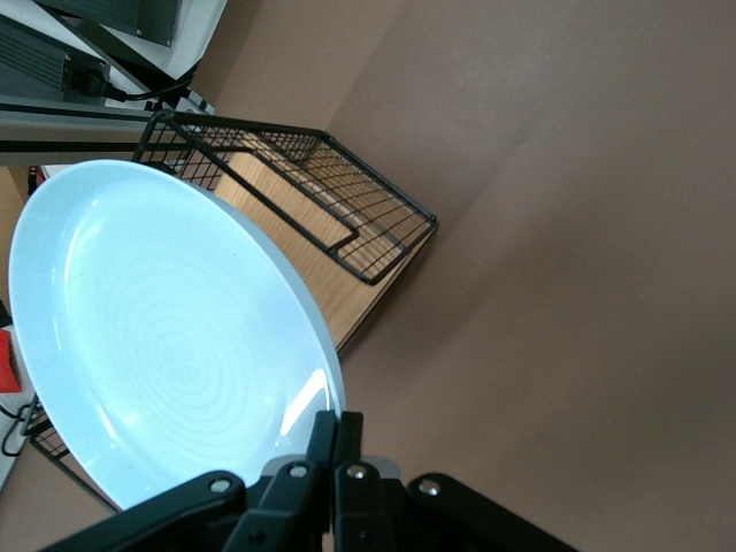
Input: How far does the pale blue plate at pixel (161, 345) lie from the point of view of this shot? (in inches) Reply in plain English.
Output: Seen from the camera, the pale blue plate at pixel (161, 345) lies at a depth of 8.0 inches.
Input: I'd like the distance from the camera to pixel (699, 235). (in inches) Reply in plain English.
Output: The distance between the lens and pixel (699, 235) is 15.9 inches.
